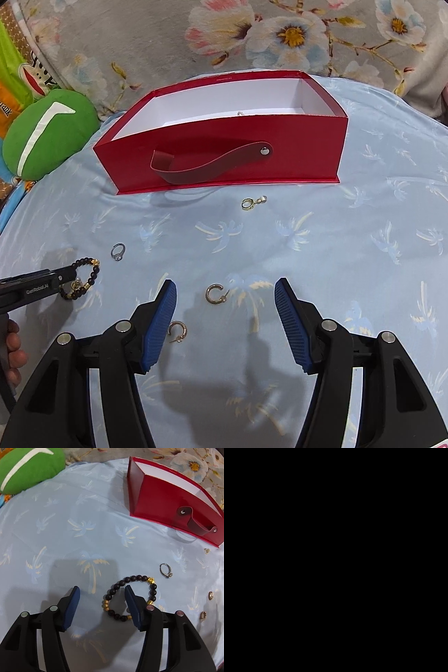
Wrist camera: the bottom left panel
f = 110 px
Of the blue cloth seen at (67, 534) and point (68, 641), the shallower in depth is point (68, 641).
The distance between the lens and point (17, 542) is 14.1 cm.
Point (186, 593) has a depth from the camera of 13.5 cm.
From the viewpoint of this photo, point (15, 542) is 14.0 cm away.
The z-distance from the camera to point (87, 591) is 12.4 cm.
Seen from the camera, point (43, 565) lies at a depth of 13.0 cm.
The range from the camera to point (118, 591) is 12.8 cm.
